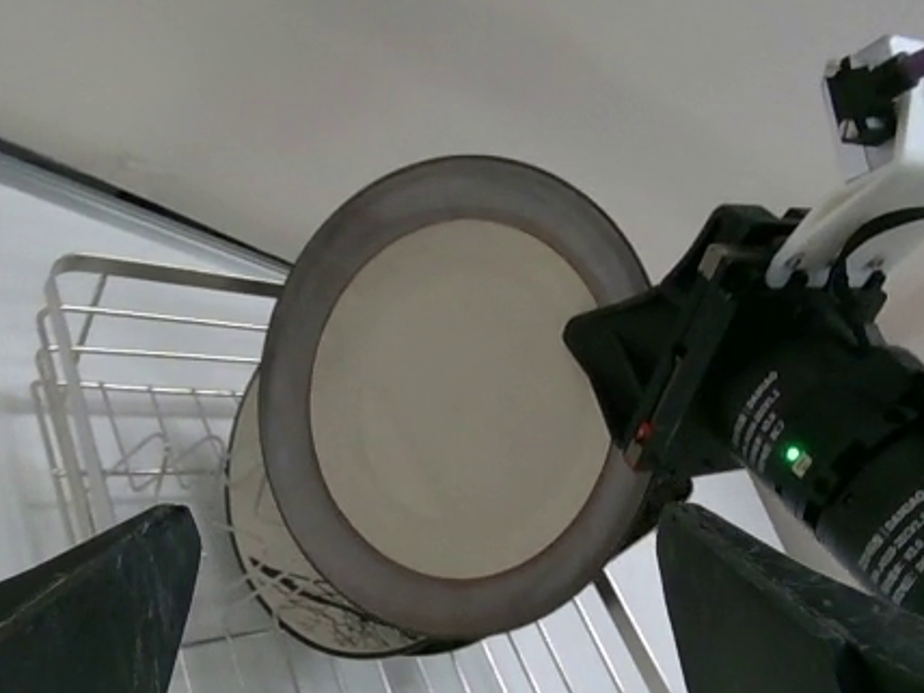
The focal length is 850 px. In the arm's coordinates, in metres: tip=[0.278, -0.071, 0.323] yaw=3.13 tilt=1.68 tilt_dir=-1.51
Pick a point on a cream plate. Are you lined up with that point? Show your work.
Cream plate: pixel (447, 435)
Going straight down, the gripper lands: below the image
Gap right in the image ≈ 0.096 m
Gap up in the image ≈ 0.193 m
Image right, in the arm's axes = (cos(yaw), sin(yaw)) = (cos(3.13), sin(3.13)) = (-1.000, 0.012)
Image up, in the arm's axes = (-sin(yaw), cos(yaw)) = (-0.012, -1.000)
Move = gap right × image right + gap up × image up = 0.096 × (-1.000, 0.012) + 0.193 × (-0.012, -1.000) = (-0.098, -0.192) m
Goal = tip + move = (0.278, -0.071) + (-0.098, -0.192) = (0.180, -0.263) m
Length of the move = √((-0.098)² + (-0.192)²) = 0.216 m
Lined up (within 0.02 m)? 0.216 ≥ 0.02, so no
